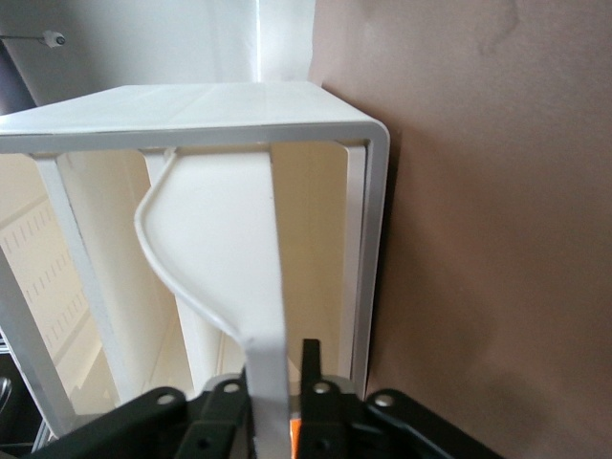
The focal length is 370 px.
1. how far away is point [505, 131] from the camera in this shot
13.5 cm
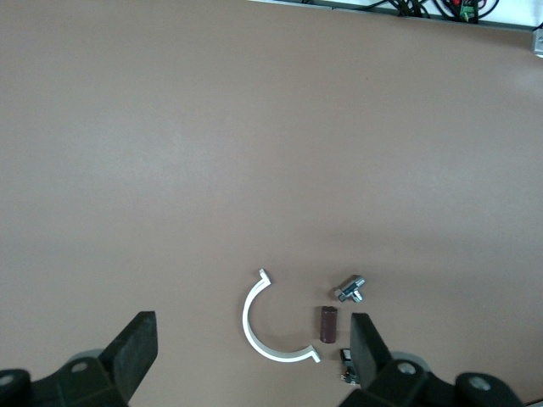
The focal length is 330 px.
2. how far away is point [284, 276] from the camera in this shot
61.3 cm
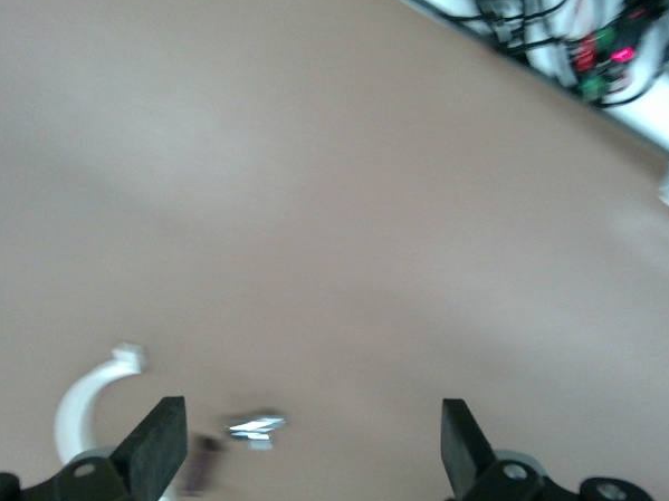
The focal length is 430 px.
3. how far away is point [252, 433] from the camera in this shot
48.9 cm
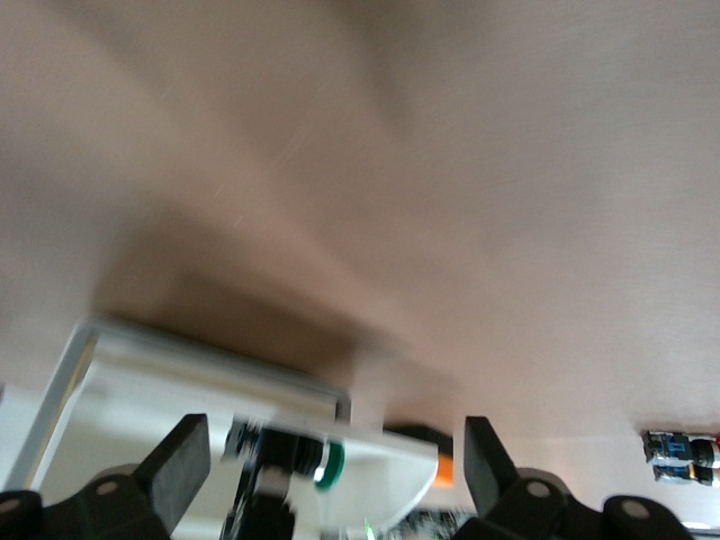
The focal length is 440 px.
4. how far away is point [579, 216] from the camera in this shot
21.5 cm
